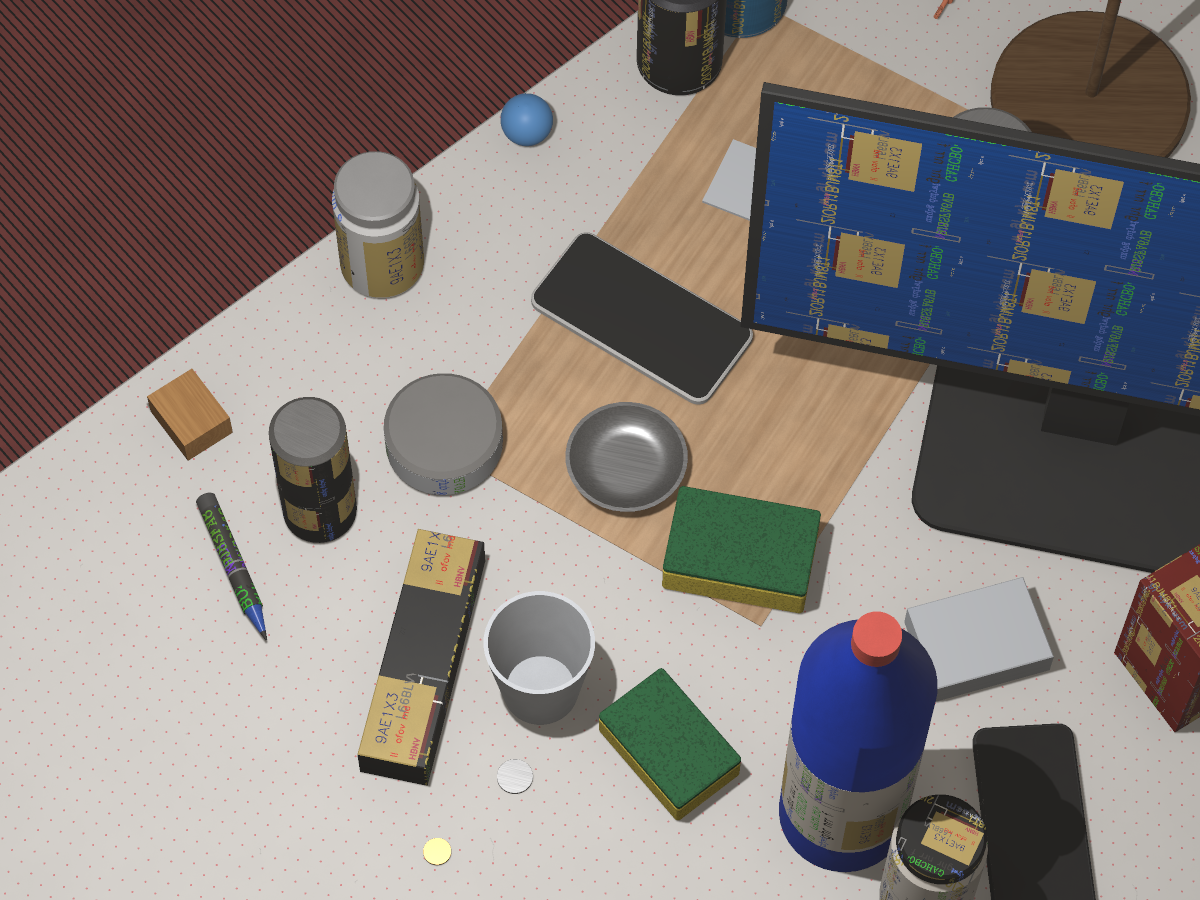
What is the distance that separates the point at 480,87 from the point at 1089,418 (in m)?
1.16

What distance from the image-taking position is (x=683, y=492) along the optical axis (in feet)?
7.96

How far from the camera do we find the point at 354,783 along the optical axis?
93.26 inches

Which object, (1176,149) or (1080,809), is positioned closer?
(1080,809)

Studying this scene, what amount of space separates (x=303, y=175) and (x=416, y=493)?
1002 millimetres

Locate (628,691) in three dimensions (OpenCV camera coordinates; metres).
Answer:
(0.020, 0.167, 2.369)

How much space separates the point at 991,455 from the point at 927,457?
1.82 inches

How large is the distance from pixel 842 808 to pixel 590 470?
0.36 metres

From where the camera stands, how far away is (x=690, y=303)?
2527 mm

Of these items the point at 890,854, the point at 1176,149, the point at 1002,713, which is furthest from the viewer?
the point at 1176,149

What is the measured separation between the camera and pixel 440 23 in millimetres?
3488

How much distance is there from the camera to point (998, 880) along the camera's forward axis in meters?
2.33

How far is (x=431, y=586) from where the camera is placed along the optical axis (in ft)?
7.87

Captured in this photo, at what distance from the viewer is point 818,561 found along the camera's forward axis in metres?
2.44

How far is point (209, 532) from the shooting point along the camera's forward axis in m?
2.44

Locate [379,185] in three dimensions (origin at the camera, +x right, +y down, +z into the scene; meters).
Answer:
(-0.157, -0.189, 2.444)

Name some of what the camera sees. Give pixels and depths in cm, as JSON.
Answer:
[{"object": "can", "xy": [313, 469], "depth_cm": 233.8}, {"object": "coin", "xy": [514, 776], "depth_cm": 237.0}]

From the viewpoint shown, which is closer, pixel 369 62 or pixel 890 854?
pixel 890 854
